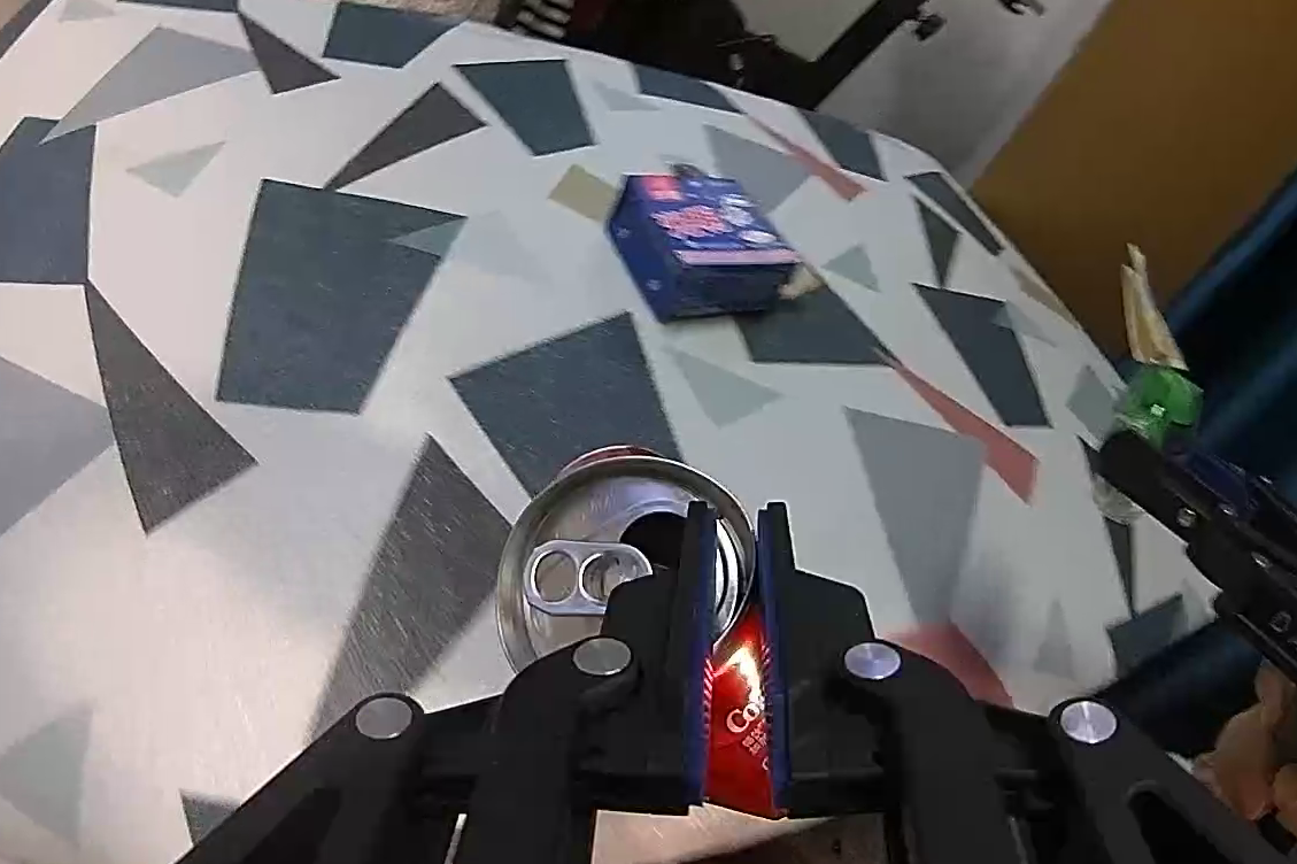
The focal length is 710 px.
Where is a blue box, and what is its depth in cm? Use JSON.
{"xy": [694, 241], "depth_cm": 37.5}
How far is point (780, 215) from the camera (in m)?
0.521
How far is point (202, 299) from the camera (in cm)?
24.7
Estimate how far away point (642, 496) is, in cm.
13.4
